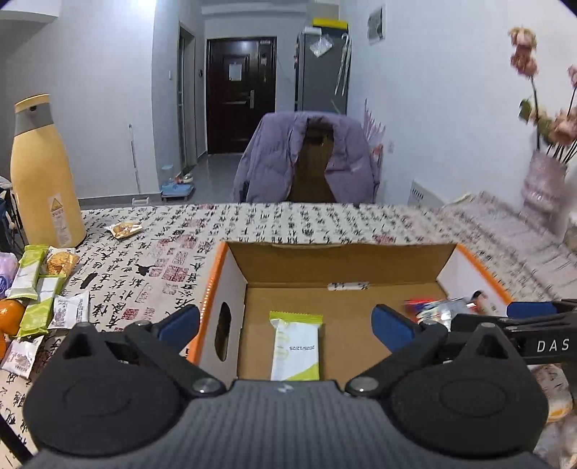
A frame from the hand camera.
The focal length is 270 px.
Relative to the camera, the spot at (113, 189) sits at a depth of 2.38 m.
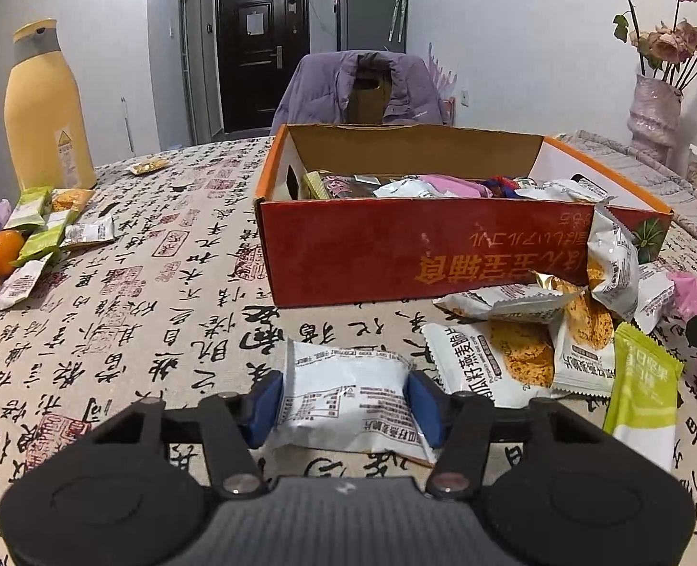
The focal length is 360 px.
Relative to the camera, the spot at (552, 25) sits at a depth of 0.89 m.
